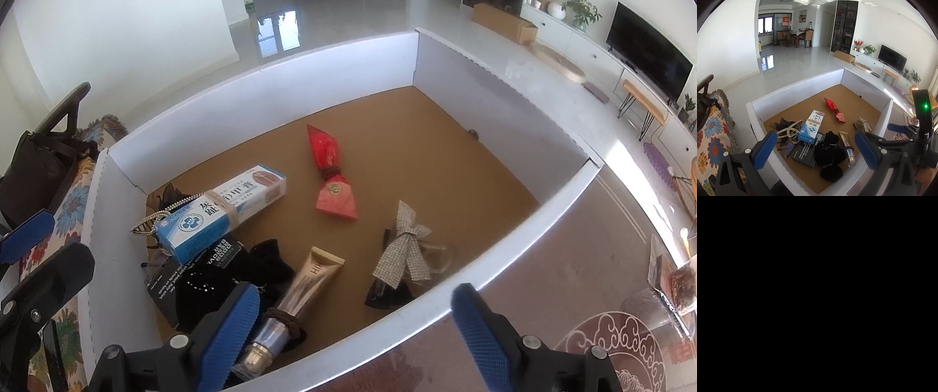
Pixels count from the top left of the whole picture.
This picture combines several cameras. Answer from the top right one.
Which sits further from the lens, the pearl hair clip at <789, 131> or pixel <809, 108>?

pixel <809, 108>

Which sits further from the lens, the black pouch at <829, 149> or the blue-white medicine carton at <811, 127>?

the blue-white medicine carton

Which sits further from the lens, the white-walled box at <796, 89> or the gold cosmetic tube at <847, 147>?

the white-walled box

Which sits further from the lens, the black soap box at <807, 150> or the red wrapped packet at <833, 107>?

the red wrapped packet

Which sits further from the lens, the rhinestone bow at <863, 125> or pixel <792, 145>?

the rhinestone bow at <863, 125>

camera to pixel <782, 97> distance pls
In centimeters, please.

approx. 28.6 centimeters

